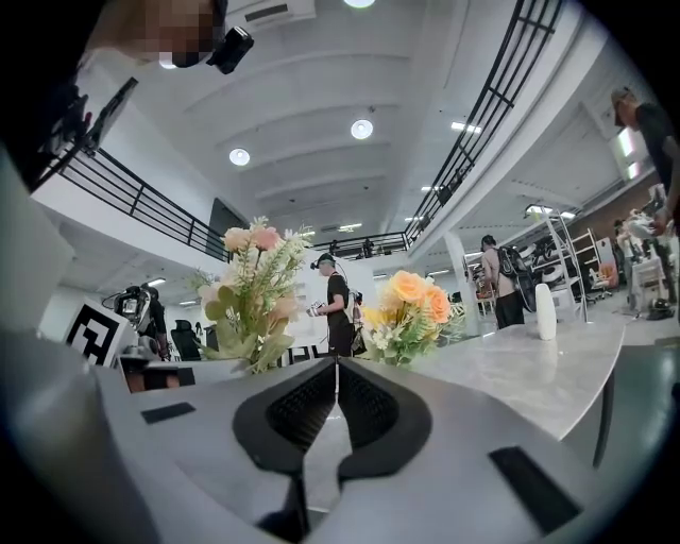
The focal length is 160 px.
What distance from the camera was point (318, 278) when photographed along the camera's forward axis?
3.86m

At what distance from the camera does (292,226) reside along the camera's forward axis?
733.3 centimetres
